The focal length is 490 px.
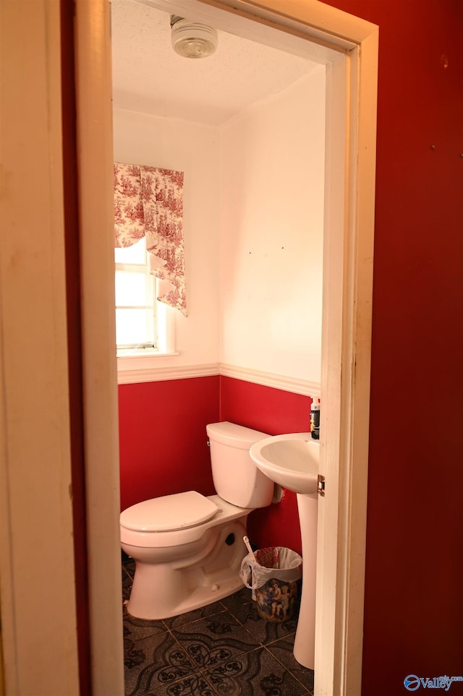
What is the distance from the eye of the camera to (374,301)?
1.24 m

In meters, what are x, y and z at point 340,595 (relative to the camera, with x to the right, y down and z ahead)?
(0.28, 0.63, 1.26)

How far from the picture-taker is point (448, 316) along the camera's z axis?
55.6 inches

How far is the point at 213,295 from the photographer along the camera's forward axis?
2.87 meters

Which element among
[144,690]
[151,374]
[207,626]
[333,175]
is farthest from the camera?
[151,374]

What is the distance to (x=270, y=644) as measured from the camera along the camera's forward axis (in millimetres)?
2100

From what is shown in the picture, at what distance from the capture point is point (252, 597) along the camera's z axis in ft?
7.70

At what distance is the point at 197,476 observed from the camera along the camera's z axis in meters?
2.89

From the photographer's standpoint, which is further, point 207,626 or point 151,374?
point 151,374

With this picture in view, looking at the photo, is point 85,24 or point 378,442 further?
point 378,442

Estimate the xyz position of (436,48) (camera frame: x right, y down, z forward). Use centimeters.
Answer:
(54, -79, 130)

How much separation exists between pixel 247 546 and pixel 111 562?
1689mm

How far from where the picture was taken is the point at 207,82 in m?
2.23

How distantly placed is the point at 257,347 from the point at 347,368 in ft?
4.57

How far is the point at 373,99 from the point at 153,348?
187cm

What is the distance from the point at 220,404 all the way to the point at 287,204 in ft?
4.00

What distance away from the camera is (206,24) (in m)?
1.02

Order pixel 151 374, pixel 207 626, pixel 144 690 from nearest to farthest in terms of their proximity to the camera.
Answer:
pixel 144 690 → pixel 207 626 → pixel 151 374

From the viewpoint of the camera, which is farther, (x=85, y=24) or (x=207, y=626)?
(x=207, y=626)

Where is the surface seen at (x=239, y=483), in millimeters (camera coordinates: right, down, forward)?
(38, 680, 2475)

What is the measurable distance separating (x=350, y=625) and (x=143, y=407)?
1.65 meters

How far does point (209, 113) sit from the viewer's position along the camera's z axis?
2.59 m

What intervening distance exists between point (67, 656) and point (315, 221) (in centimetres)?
184
